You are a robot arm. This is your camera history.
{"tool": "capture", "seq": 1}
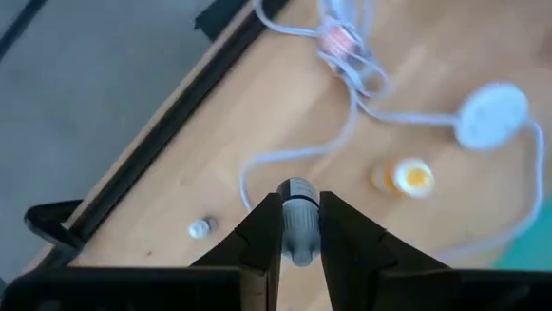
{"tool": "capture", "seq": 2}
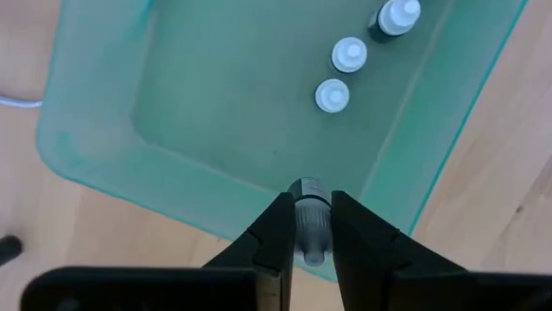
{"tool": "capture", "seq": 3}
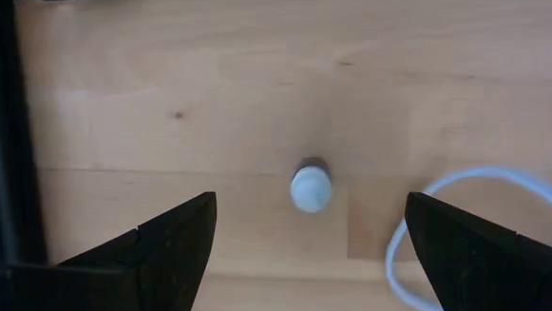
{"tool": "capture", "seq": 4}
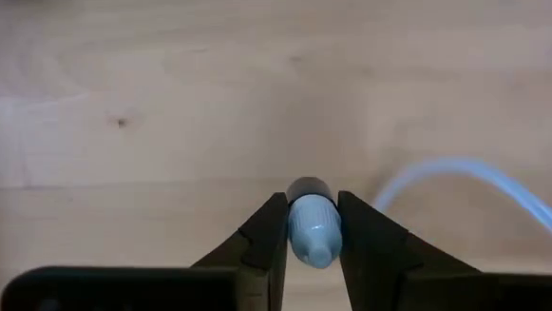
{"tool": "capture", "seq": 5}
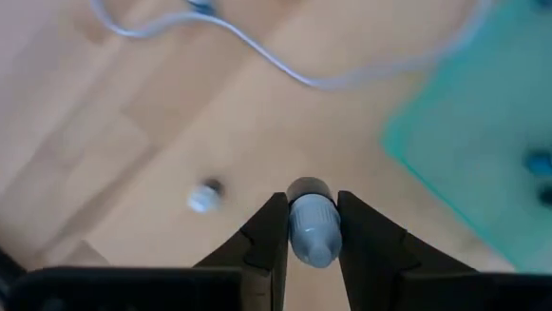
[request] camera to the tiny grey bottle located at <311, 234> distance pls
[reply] 8.4 centimetres
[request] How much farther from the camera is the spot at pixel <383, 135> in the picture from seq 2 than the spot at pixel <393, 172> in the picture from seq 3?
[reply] 4.1 centimetres
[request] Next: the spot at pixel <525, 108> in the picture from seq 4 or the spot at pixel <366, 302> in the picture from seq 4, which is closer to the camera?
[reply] the spot at pixel <366, 302> in the picture from seq 4
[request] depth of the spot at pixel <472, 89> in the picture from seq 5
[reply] 24.5 centimetres
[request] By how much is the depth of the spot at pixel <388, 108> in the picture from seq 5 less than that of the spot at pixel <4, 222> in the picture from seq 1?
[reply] 104.2 centimetres
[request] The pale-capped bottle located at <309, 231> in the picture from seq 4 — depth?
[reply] 8.3 centimetres
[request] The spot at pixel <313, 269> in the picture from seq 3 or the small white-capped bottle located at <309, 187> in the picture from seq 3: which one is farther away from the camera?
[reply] the spot at pixel <313, 269> in the picture from seq 3
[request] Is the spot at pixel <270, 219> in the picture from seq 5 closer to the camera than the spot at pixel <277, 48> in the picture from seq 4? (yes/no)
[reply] yes
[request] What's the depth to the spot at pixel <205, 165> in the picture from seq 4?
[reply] 15.3 centimetres
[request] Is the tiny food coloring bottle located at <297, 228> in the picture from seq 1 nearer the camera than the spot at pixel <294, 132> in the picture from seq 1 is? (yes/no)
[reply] yes
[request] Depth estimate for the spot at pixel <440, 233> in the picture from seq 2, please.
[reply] 21.3 centimetres
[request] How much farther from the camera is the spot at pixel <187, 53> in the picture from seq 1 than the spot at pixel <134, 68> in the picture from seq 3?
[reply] 105.0 centimetres
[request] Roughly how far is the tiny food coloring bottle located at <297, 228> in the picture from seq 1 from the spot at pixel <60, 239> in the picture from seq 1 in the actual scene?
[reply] 33.1 centimetres
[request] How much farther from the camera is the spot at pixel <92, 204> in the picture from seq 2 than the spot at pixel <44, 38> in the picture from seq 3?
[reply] 5.5 centimetres
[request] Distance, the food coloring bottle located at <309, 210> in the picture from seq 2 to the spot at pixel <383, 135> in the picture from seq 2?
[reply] 12.6 centimetres
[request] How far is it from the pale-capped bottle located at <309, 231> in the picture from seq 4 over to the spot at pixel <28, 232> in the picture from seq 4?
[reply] 16.1 centimetres
